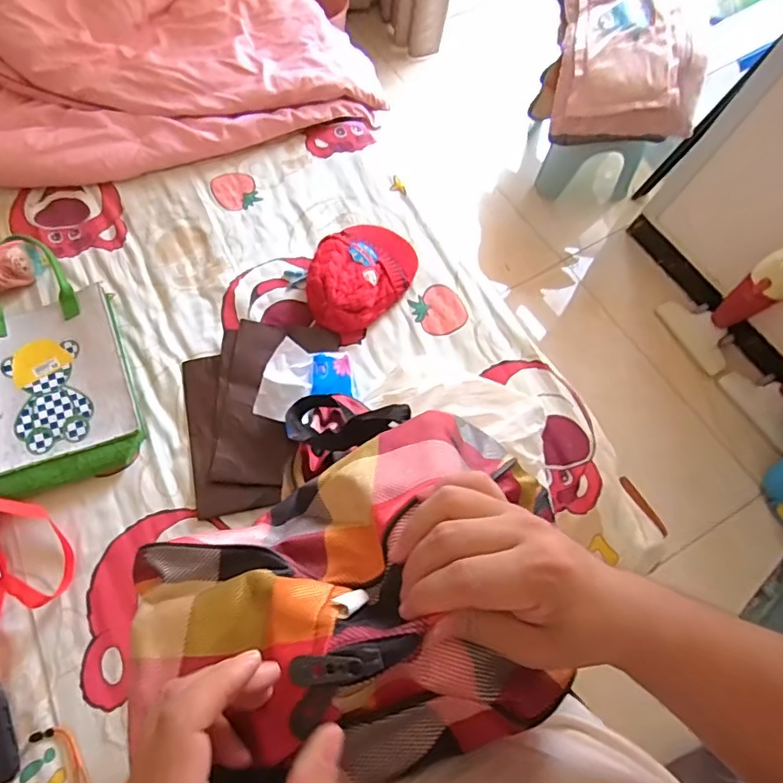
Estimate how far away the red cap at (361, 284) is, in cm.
94.1
